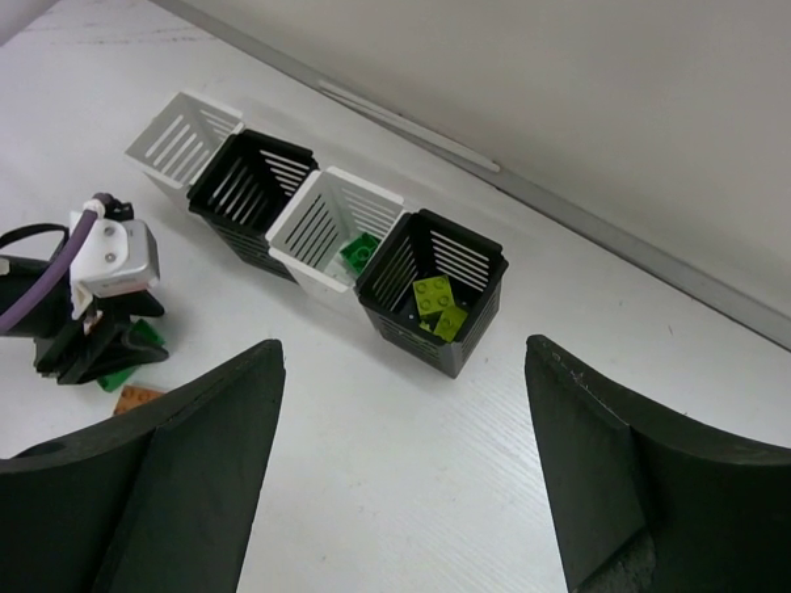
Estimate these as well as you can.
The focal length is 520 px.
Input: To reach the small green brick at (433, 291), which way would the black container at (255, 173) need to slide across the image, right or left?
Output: Right
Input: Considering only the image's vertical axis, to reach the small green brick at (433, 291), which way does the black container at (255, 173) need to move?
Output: Down
